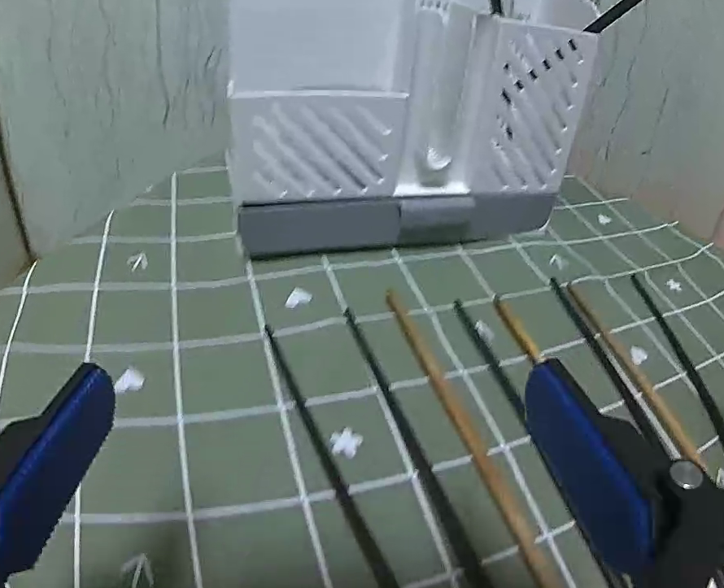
<question>Compared with pixel (x=201, y=256), is pixel (x=268, y=477) farther from the camera?</question>
<answer>No.</answer>
<question>How far is pixel (x=200, y=453) from me, looking through this camera in centimetres?</question>
<answer>20.8</answer>
<question>In this picture, how far from the camera is pixel (x=307, y=555) in centimetres?</question>
<answer>18.1</answer>
<question>is pixel (x=248, y=400) behind pixel (x=617, y=472) depth-wise</question>
<answer>Yes.</answer>
<question>Let me know the depth of pixel (x=665, y=180). [centimetres]</question>
<answer>73.5</answer>
<question>Pixel (x=248, y=400) is how far from pixel (x=665, y=180) in centimetres?</question>
<answer>80.1</answer>
